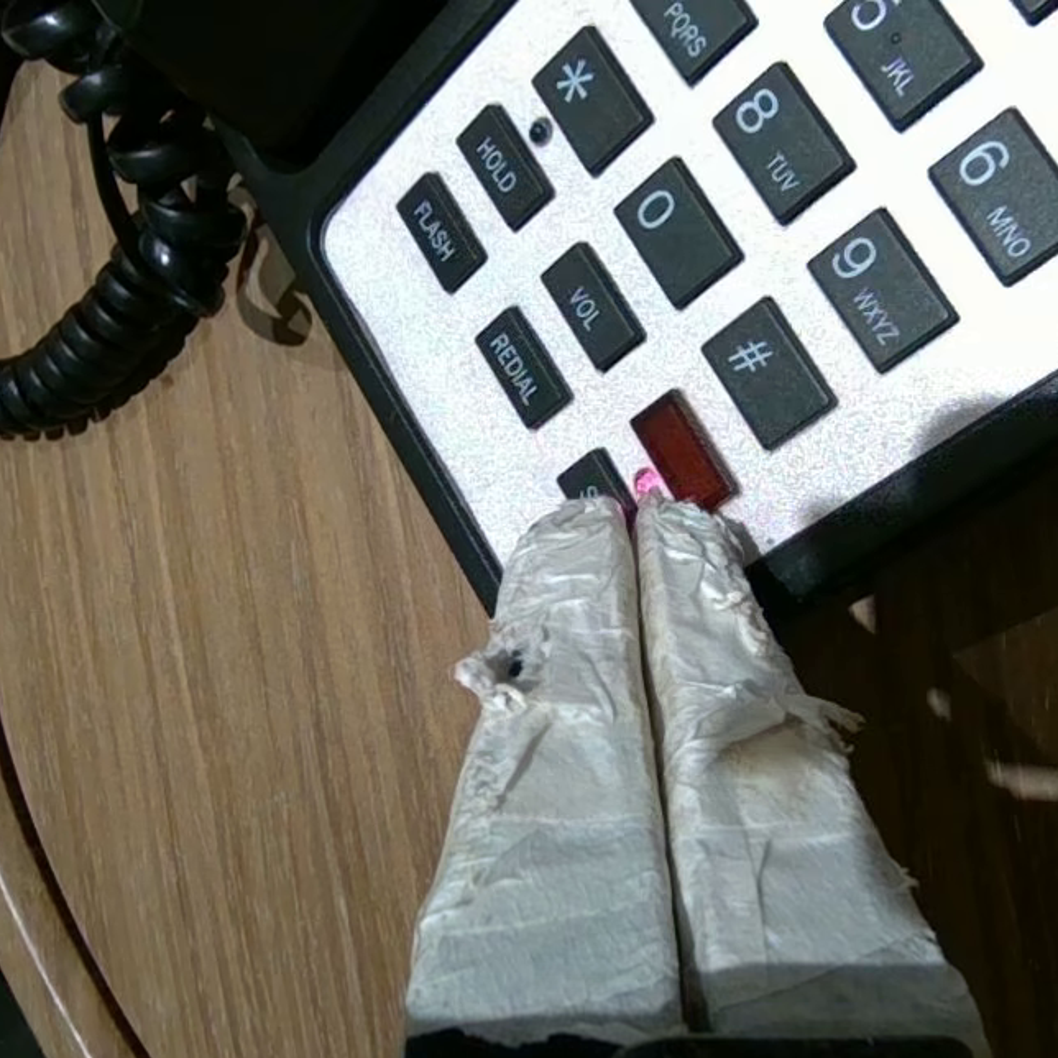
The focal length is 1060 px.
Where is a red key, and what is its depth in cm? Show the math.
Position in the image: (684, 452)
Endpoints: (653, 405), (717, 511)
Apparent size = √((717 − 653)² + (511 − 405)²) = 124 px
Physical size ≈ 1.5 cm
Depth = focal length × physical size ÷ apparent size = 1060 × 1.5 ÷ 124 = 12.8 cm
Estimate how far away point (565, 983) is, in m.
0.07
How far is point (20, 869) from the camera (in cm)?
22.8
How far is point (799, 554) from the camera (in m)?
0.12
